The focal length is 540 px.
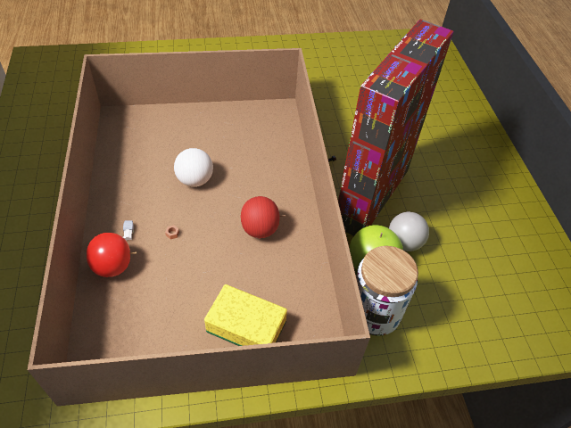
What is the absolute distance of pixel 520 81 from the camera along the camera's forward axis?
3.344ft

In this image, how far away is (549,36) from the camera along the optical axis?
247.3 centimetres

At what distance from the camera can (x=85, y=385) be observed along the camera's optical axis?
2.179 ft

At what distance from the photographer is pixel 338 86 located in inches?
45.29

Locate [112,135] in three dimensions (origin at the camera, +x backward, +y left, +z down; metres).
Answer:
(-1.020, 0.327, -0.150)

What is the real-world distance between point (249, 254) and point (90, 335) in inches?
10.39

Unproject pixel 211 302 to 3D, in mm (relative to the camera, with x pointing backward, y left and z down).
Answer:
(-807, 110, 133)

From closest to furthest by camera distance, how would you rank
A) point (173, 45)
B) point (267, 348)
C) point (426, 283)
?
point (267, 348) < point (426, 283) < point (173, 45)

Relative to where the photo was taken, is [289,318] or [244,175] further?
[244,175]

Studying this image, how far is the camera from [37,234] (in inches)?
34.38

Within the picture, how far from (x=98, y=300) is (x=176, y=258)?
13.2cm

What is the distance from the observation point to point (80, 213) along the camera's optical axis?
2.837 feet

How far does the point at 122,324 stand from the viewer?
77.8 centimetres

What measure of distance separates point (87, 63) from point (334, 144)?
0.479 metres

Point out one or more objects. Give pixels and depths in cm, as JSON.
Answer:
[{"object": "sponge", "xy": [244, 318], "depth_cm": 75.1}, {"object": "box", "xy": [390, 122], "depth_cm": 69.7}, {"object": "ball", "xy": [410, 230], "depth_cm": 84.1}]

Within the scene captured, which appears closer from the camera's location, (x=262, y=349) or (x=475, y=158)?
(x=262, y=349)

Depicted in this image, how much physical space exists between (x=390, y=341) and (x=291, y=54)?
565mm

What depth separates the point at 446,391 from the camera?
755 mm
